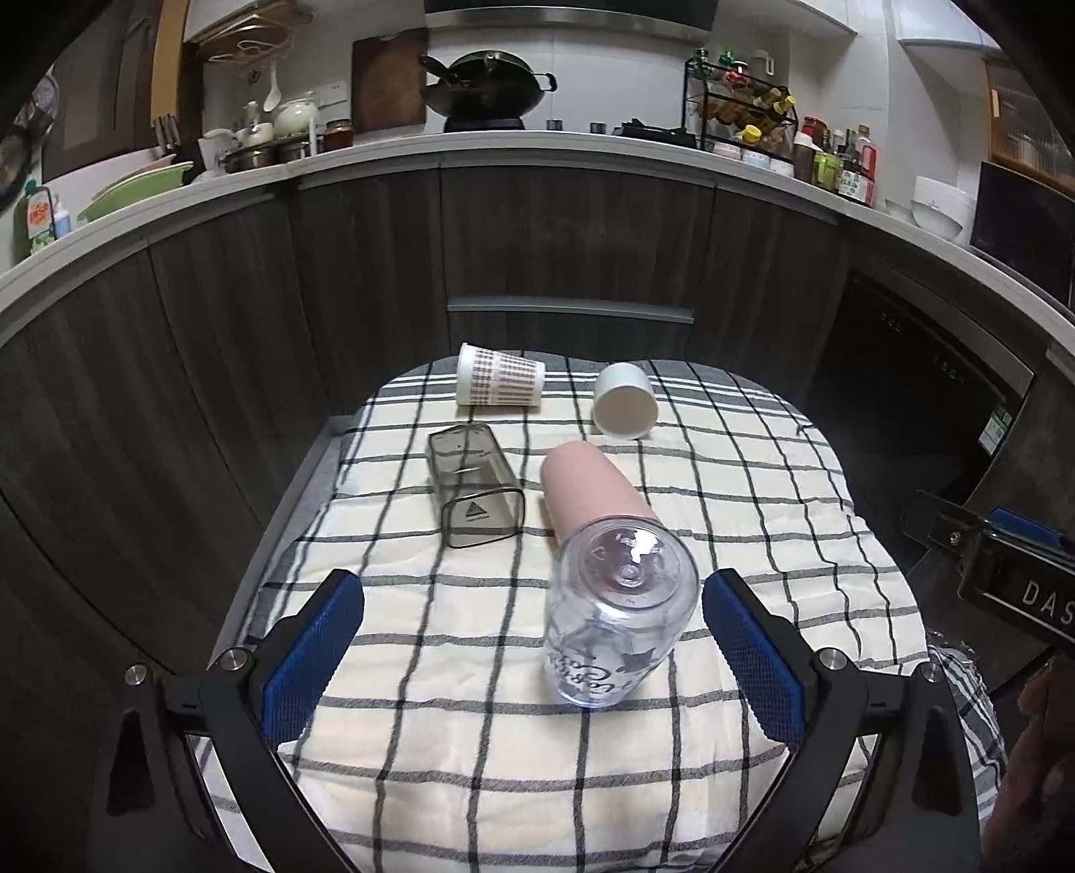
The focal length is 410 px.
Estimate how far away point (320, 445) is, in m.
1.07
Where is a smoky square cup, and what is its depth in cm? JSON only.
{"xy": [473, 494], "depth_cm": 29.2}
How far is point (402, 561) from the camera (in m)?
0.31
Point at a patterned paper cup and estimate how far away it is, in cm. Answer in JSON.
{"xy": [498, 385], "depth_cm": 44.0}
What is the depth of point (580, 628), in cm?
16.1
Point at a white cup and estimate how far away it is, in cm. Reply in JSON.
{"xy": [625, 410], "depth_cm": 41.6}
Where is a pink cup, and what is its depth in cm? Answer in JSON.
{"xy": [592, 487], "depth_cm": 29.1}
